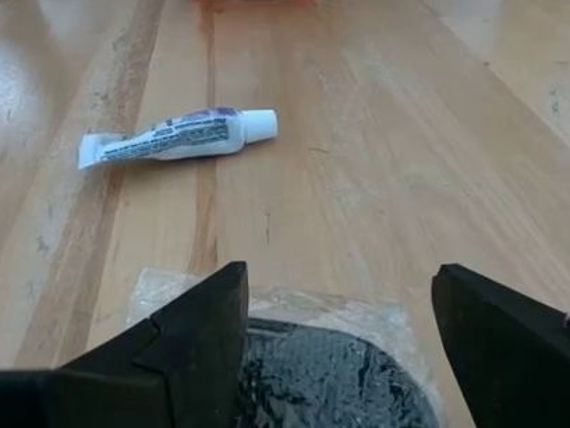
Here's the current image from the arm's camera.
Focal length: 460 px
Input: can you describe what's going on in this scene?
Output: a small white tube with a white cap and printed text lies on its side on a wooden surface with visible grain. in the foreground, two black gripper fingers frame a dark, rounded item with clear plastic around it. there's also a blurry bit of reddish orange at the top edge.
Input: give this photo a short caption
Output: small tube on a wooden table
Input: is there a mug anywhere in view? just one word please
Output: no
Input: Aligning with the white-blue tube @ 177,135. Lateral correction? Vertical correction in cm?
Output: 6.9 left, 0.8 up
